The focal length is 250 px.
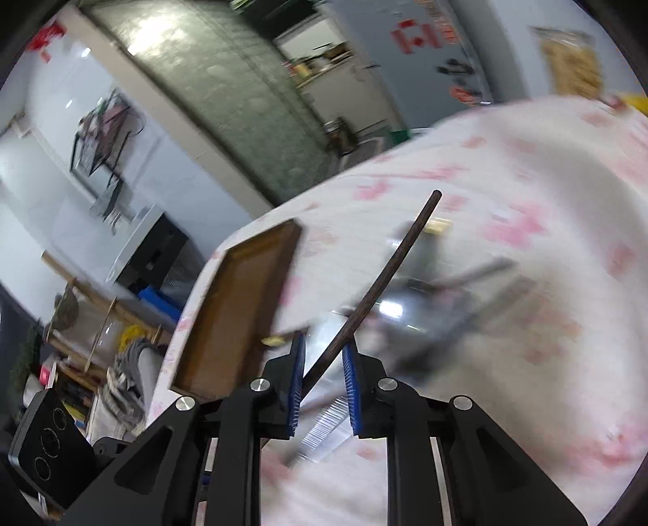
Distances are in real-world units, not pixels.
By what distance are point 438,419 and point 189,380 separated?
0.354 m

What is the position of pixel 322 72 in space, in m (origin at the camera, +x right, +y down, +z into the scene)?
(-0.003, -1.696, 1.596)

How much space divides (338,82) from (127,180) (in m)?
1.778

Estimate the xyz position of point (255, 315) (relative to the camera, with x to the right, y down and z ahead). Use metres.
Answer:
(-0.075, 0.048, 0.267)

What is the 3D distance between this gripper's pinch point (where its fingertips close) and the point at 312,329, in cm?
10.8

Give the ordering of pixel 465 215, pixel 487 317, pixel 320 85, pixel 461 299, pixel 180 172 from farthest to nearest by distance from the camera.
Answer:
pixel 320 85
pixel 180 172
pixel 465 215
pixel 461 299
pixel 487 317

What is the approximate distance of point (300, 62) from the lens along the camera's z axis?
63.64 inches

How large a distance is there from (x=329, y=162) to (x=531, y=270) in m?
1.938

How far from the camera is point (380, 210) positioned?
29.3 cm

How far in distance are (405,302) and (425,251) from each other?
0.179ft

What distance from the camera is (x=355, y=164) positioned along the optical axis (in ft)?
5.756

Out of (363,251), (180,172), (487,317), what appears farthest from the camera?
(180,172)

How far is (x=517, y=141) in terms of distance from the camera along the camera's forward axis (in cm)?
17.2

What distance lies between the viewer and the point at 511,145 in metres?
0.187

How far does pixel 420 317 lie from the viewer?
0.184 meters

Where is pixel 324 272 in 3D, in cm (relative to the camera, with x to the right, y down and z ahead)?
(0.2, -0.1, 28.7)

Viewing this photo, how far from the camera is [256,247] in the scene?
0.411 meters

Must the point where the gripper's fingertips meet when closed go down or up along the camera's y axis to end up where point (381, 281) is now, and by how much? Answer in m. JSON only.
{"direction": "up", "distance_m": 0.032}

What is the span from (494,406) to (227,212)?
1.045 m

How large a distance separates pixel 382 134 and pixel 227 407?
221.3 cm

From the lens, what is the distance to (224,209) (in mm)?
947

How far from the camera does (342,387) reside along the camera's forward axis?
187 millimetres

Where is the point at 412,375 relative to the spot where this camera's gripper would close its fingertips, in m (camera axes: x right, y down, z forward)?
(0.063, 0.037, 0.030)

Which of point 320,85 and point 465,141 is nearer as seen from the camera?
point 465,141

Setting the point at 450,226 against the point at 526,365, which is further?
the point at 450,226

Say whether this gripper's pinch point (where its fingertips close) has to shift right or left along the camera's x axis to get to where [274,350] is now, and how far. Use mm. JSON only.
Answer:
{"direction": "left", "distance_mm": 54}

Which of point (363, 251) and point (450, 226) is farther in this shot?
point (363, 251)
